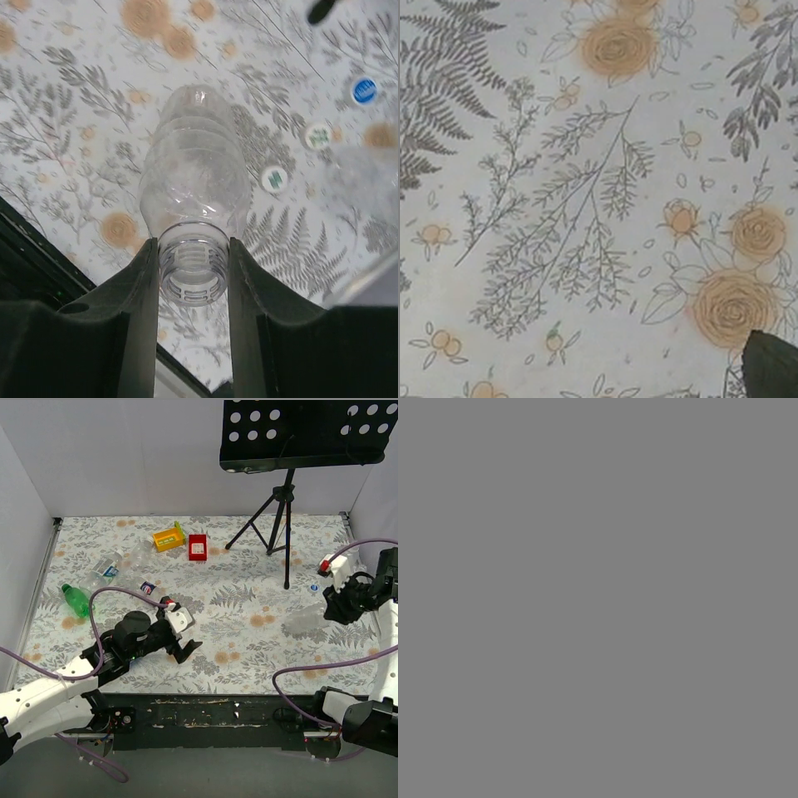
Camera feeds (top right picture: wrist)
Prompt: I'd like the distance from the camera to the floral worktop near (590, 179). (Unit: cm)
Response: Around 35.5 cm.

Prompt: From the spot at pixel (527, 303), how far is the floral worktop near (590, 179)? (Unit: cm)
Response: Around 7.6 cm.

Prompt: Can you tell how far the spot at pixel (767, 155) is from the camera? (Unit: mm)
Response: Around 349 mm.

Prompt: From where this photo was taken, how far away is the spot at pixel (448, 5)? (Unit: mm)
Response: Around 426 mm.

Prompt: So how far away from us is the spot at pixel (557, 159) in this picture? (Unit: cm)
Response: Around 36.3 cm.

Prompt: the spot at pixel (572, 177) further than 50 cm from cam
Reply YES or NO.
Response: NO.

